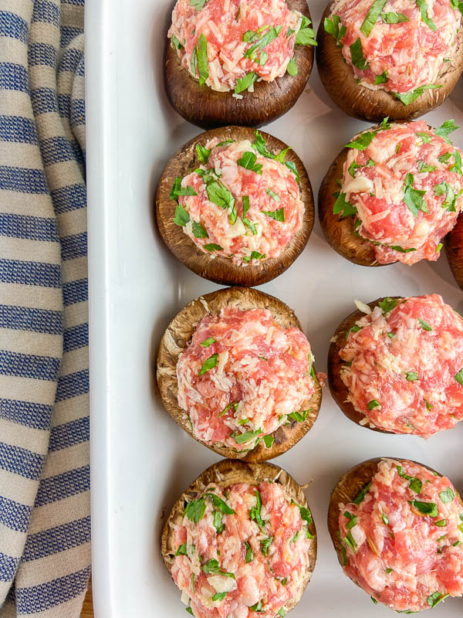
Input: From the stuffed mushroom at (238,374), how far is the spot at pixel (121,373)?
Output: My estimate is 3.4 centimeters.
Input: How much is the distance from the brown mushroom cap at (181,341) to the chopped parsley at (202,59)?
Output: Around 8.7 centimeters, point to point.
Input: Could you check if the brown mushroom cap at (181,341) is closer to the camera than 20 centimeters? (yes/no)
Output: No
Input: Depth to the stuffed mushroom at (238,374), please.
Output: About 24.0 centimeters.
Input: How far does the spot at pixel (231,100) lie from the point of view of this shot?
Output: Roughly 25.6 centimeters from the viewpoint.
Input: What depth does the camera see the chopped parsley at (202,59) at?
Output: 24.5 centimeters.
Input: What's the depth to the spot at pixel (121,373)?
Output: 23.7 centimeters.
Input: Can you estimate how far the spot at pixel (160,129) is from the spot at pixel (246,251)?
Output: 5.3 centimeters
